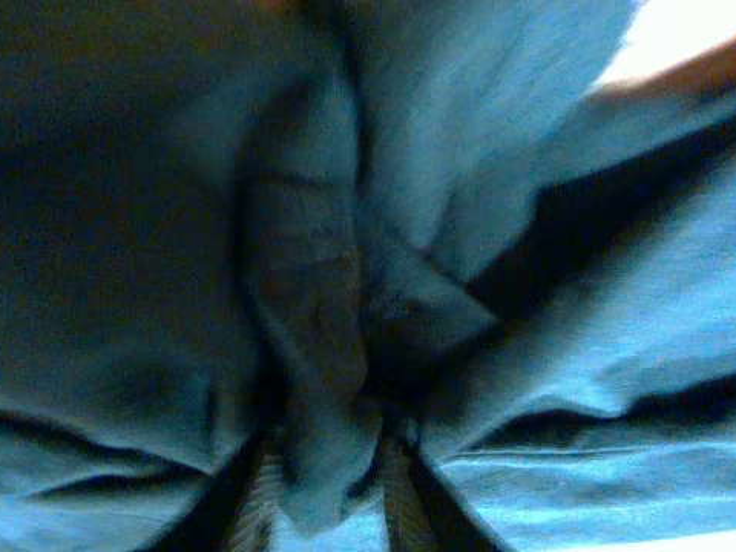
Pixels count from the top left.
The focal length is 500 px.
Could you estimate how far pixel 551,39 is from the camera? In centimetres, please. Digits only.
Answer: 10.0
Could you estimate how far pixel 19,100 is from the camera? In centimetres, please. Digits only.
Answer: 10.4
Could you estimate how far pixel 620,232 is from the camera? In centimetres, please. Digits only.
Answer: 12.7
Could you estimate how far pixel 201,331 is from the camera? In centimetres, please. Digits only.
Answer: 13.6
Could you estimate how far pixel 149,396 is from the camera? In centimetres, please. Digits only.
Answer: 15.4
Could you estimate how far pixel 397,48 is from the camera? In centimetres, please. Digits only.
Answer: 9.7
